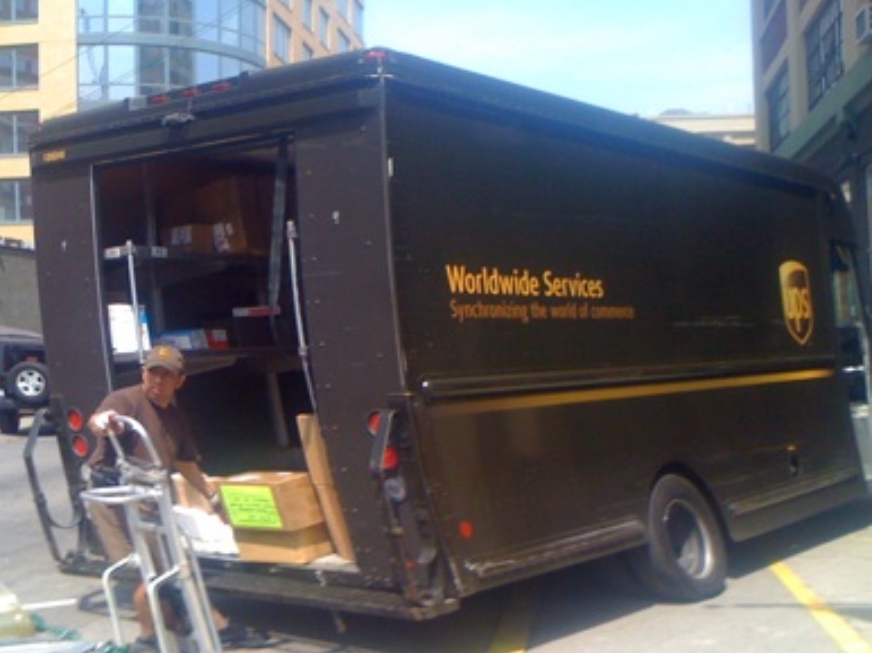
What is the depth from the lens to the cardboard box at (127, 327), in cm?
756.6
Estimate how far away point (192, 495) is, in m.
7.17
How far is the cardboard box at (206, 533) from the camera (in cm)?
700.0
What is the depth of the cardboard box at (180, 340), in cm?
797.3
